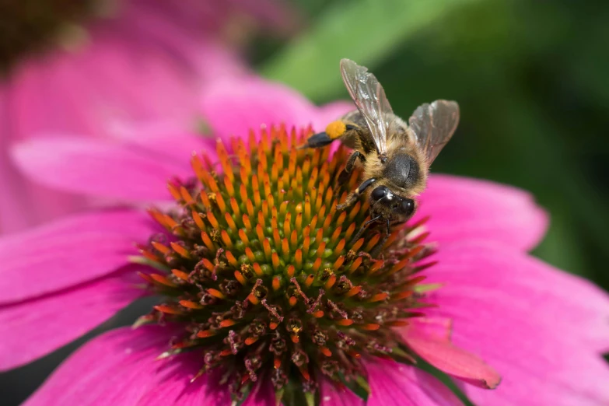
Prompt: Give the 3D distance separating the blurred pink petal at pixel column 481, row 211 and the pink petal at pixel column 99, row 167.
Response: 0.04 meters

